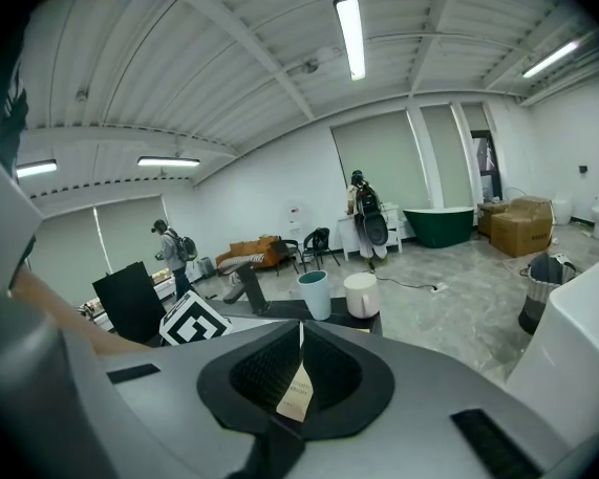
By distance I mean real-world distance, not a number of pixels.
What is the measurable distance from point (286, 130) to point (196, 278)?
13.772 ft

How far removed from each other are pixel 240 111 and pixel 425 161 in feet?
10.983

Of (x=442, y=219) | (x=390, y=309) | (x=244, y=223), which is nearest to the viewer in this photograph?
(x=390, y=309)

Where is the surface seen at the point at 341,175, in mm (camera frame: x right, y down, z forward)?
(811, -1253, 2909)

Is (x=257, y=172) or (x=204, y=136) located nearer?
(x=204, y=136)

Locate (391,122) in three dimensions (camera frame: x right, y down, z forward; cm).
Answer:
(176.6, -229.7, 239.1)

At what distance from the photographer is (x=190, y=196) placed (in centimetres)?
406.3

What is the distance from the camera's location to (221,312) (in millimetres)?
591

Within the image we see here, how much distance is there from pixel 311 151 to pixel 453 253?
308.6 centimetres

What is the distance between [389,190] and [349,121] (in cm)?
156.9

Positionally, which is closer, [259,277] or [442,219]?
[442,219]

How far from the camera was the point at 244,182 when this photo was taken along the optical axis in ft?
11.861

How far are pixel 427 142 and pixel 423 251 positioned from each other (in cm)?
204.9

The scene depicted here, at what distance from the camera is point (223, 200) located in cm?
394.4

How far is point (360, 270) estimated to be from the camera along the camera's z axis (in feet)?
7.429

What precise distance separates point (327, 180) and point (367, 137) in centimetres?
117.8

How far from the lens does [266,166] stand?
131.38 inches

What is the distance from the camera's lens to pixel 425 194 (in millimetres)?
2519

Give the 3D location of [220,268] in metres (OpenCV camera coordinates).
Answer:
(-1.937, 0.717, 3.666)

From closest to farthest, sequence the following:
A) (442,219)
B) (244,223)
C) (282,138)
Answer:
(442,219) → (282,138) → (244,223)

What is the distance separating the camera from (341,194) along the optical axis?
9.832ft

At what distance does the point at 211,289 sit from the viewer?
3.081 meters
